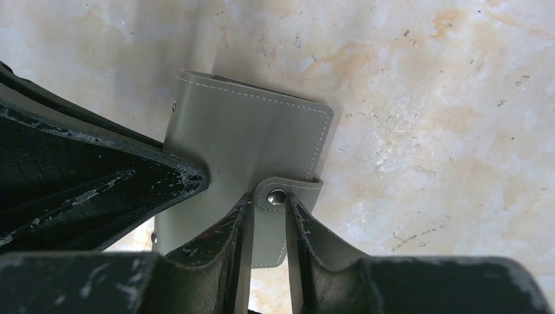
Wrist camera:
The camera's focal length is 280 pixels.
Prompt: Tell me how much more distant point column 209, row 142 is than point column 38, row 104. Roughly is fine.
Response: 4 centimeters

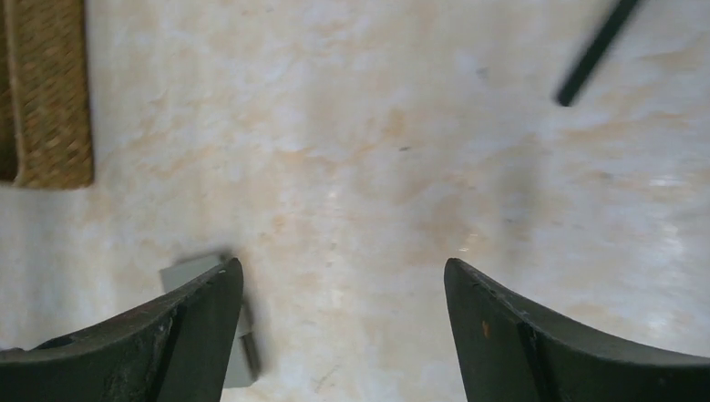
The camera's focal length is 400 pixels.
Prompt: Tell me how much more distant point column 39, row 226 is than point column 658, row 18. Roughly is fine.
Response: 26 centimeters

